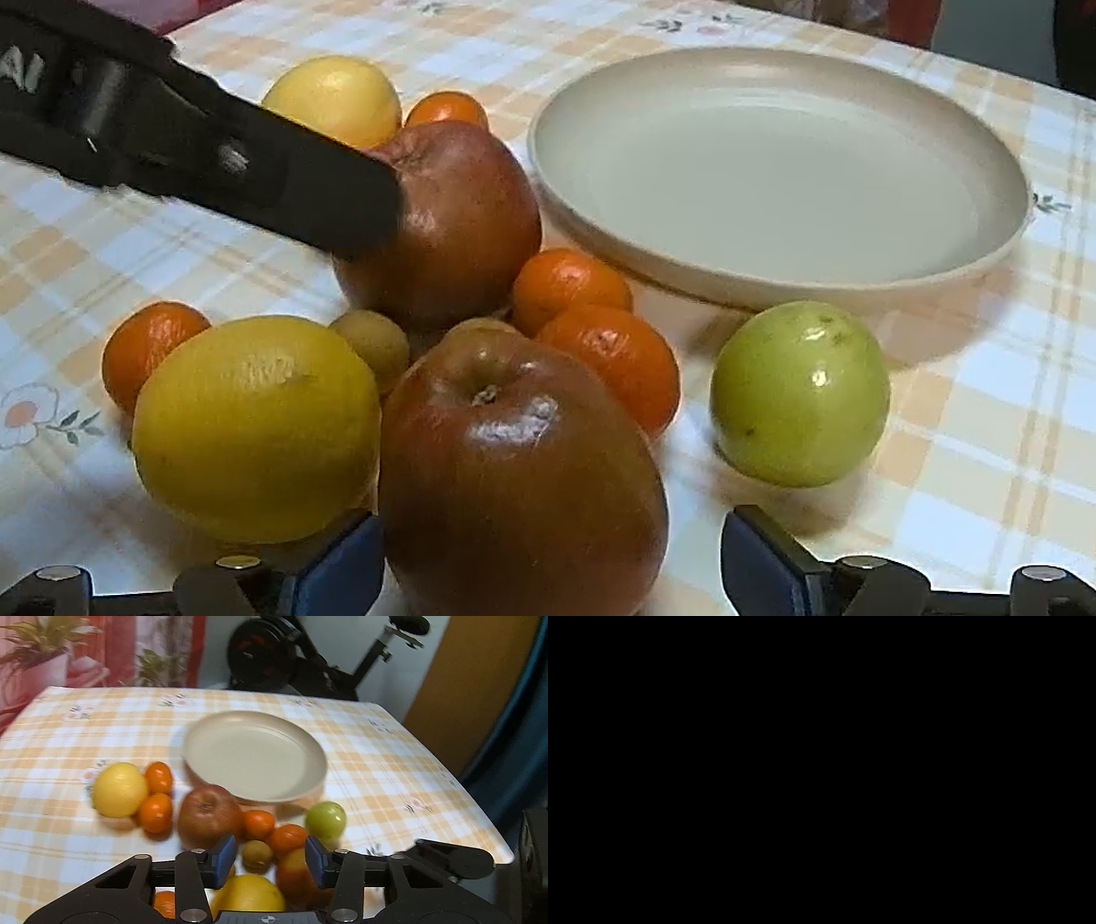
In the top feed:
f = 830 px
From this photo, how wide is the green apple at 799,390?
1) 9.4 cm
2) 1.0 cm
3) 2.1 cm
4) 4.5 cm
4) 4.5 cm
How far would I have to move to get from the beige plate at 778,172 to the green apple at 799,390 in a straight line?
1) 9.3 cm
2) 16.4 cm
2) 16.4 cm
